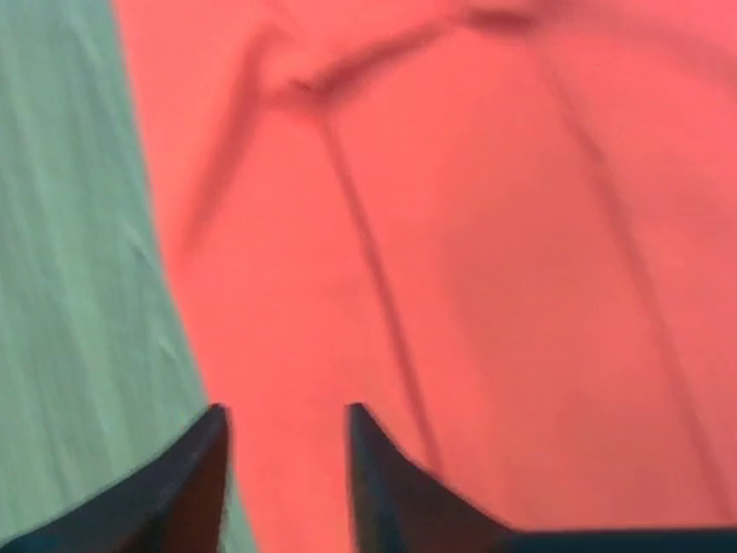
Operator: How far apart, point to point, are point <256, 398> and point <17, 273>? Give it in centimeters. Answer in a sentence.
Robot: Between point <256, 398> and point <17, 273>, the distance is 13.6 cm.
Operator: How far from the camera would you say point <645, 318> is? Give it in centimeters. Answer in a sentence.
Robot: The camera sees point <645, 318> at a depth of 21.4 cm.
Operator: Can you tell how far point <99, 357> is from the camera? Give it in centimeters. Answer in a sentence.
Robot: Along the camera's viewing axis, point <99, 357> is 28.5 cm out.
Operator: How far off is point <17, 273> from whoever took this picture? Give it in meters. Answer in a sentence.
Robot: Point <17, 273> sits 0.301 m from the camera.
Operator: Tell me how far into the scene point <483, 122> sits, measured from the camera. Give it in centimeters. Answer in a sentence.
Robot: The camera is separated from point <483, 122> by 23.0 cm.
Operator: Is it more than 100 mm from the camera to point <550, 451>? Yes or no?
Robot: yes
